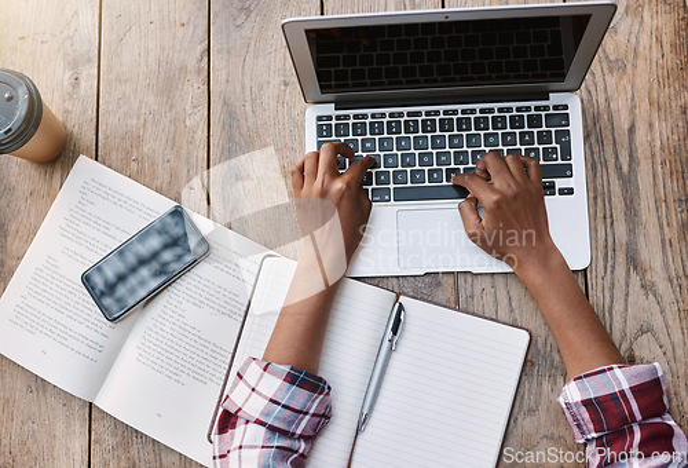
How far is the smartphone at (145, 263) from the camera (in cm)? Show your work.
Edges: (93, 302), (198, 227)
Real size across the line of sight ≈ 16.4 cm
Size in pixels = √((198 − 93)² + (302 − 227)²) = 129 px
Focal length ≈ 580 px
Depth = focal length × real size / size in pixels = 580 × 16.4 / 129 = 73.7 cm
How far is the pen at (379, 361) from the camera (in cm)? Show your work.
Edges: (402, 303), (357, 434)
Real size across the line of sight ≈ 16.5 cm
Size in pixels = √((402 − 357)² + (434 − 303)²) = 139 px
Depth = focal length × real size / size in pixels = 580 × 16.5 / 139 = 68.8 cm
